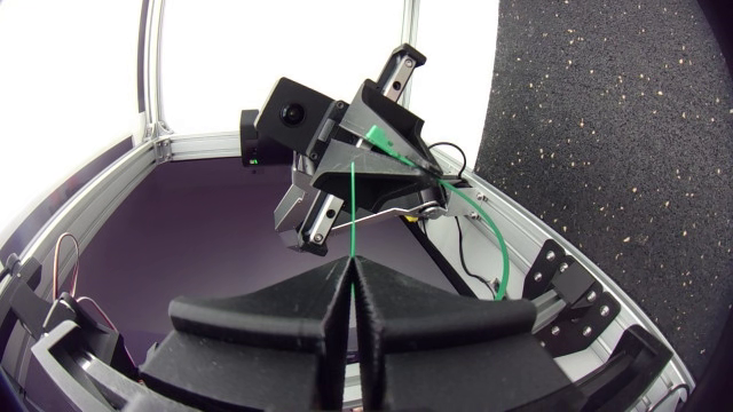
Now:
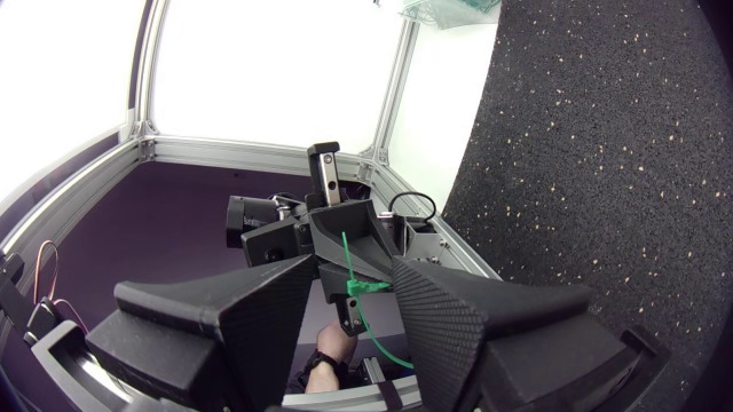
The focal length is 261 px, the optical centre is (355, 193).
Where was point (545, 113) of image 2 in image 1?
[561, 53]
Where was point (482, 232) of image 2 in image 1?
[519, 180]
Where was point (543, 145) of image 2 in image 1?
[565, 84]
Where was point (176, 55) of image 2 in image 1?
[181, 53]
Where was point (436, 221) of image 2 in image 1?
[470, 176]
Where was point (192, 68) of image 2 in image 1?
[199, 62]
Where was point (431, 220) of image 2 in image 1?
[464, 175]
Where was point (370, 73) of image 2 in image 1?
[379, 44]
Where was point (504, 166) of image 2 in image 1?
[530, 110]
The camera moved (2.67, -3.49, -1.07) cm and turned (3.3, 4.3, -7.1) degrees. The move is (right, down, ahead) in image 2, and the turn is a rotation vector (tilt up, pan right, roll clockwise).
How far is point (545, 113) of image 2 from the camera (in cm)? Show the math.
Match in image 1: (561, 53)
Lens distortion: too large to triangulate
Depth ≈ 28.8 cm
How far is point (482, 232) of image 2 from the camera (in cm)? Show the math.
Match in image 1: (519, 180)
Lens distortion: too large to triangulate
Depth ≈ 39.9 cm
